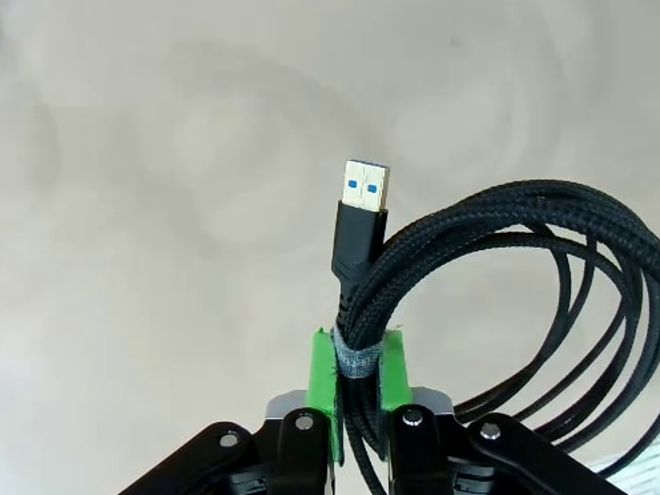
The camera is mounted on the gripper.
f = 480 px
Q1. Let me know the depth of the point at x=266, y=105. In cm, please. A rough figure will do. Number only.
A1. 26

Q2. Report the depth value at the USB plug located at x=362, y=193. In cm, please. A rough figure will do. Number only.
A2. 12

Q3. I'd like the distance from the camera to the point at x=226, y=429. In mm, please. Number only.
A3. 104

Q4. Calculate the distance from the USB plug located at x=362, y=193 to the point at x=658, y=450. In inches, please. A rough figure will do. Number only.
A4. 27

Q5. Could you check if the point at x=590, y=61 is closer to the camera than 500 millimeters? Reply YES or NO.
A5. YES

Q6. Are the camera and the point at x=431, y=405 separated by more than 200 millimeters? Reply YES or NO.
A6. NO

